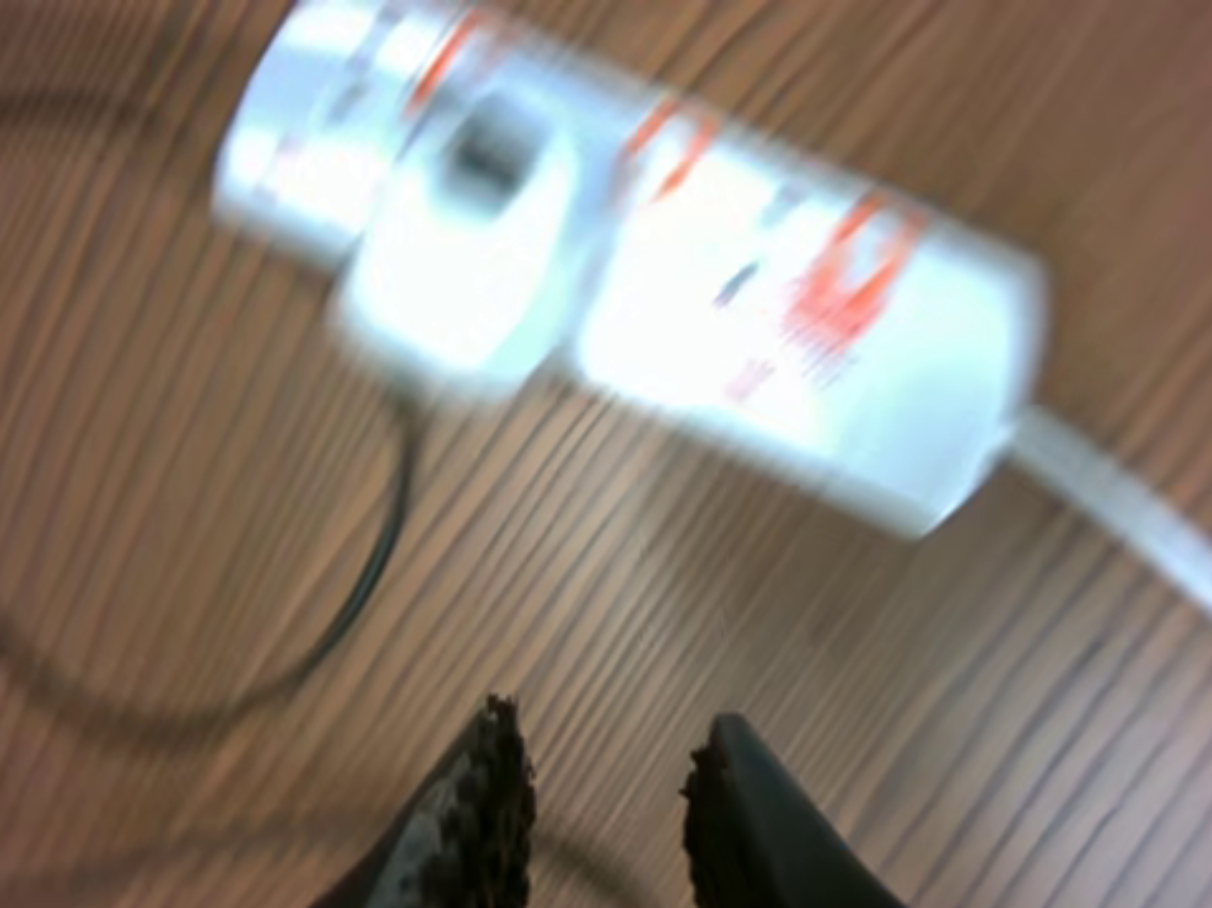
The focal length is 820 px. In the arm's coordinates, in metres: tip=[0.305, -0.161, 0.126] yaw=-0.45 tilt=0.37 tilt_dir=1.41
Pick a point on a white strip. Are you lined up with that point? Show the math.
White strip: pixel (1056, 456)
Going straight down, the gripper lands at: (686, 542)
Error right in the picture ~ 0.096 m
Error up in the picture ~ 0.026 m
Picture right, in the arm's axes = (cos(yaw), sin(yaw)) = (cos(-0.45), sin(-0.45)) = (0.900, -0.435)
Picture up, in the arm's axes = (-sin(yaw), cos(yaw)) = (0.435, 0.900)
Move = error right * picture right + error up * picture up = 0.096 * (0.900, -0.435) + 0.026 * (0.435, 0.900) = (0.098, -0.018) m
Goal = tip + move = (0.305, -0.161) + (0.098, -0.018) = (0.403, -0.179) m
Distance to move = sqrt(0.098**2 + (-0.018)**2) = 0.100 m
Lined up (within 0.02 m)? 0.100 >= 0.02, so no
